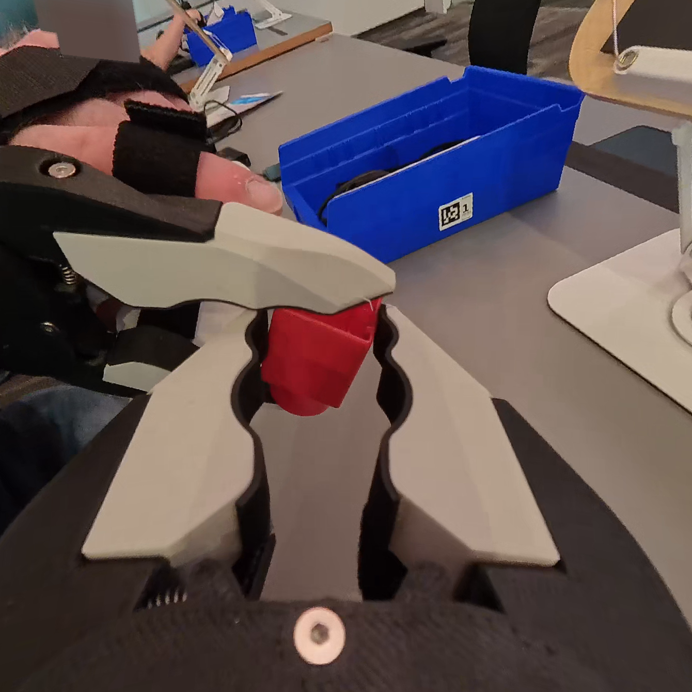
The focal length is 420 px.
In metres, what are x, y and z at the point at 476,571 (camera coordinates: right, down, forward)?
(0.019, 0.034, 0.063)

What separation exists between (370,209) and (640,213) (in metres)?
0.270

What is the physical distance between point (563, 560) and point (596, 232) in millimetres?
452

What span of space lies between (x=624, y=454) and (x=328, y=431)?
0.202 meters

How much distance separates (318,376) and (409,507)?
2.92 inches

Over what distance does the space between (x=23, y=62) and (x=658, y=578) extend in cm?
18.8

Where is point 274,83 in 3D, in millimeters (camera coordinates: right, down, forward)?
(-234, -830, 1312)

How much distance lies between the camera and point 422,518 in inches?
2.69

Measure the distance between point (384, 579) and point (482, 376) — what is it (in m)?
0.172

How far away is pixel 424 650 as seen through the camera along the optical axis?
0.160 ft

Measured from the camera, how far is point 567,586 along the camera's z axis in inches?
2.39

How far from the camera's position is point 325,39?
159.1 centimetres

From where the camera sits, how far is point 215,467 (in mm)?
73

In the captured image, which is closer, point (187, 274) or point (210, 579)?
point (210, 579)

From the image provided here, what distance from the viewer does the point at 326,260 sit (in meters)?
0.115

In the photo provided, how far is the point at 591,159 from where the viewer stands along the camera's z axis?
21.00 inches

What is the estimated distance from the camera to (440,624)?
5.1cm

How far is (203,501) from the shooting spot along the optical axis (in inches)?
2.66

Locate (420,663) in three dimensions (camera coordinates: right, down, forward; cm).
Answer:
(0.8, 3.6, 4.8)
